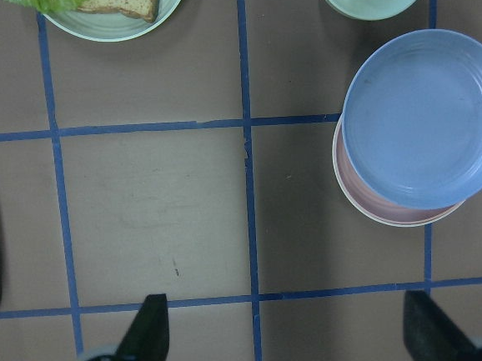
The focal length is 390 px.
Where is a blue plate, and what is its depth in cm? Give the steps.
Pixel: (428, 98)
Endpoints: (429, 30), (429, 208)
Size in pixels = 208 − 30 = 178 px
Real size ≈ 21.1 cm
Depth = focal length × real size ÷ size in pixels = 390 × 21.1 ÷ 178 = 46.2 cm
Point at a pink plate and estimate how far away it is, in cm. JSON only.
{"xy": [383, 211], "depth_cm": 50.7}
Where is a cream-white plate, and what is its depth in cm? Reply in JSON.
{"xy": [90, 27], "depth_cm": 46.5}
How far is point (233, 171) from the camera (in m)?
0.507
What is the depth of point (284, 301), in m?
0.536
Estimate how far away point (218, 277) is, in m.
0.526
